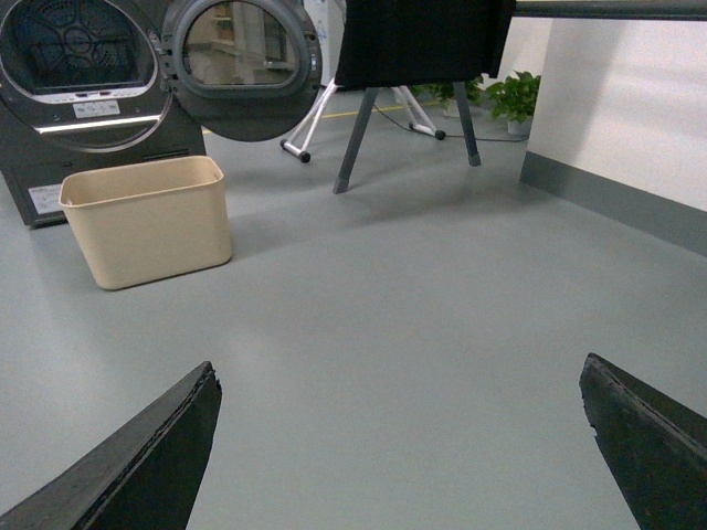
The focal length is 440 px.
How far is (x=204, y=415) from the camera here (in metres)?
0.091

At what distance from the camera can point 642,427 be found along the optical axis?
3.12 inches

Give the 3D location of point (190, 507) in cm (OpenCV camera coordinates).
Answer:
(-3.3, 4.8, 8.8)

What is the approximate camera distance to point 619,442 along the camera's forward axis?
8.7 centimetres

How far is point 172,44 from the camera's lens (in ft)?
3.870

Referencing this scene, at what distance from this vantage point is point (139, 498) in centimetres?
7.0

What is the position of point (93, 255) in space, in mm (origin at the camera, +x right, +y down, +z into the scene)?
(-608, -35, 1020)

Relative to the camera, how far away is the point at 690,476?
71 millimetres

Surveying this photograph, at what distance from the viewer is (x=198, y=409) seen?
88 millimetres

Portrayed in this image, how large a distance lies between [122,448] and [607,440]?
0.296ft

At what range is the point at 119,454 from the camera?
7.1cm

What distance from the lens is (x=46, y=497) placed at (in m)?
0.063

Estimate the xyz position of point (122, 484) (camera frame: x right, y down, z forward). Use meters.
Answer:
(-0.035, 0.032, 0.065)
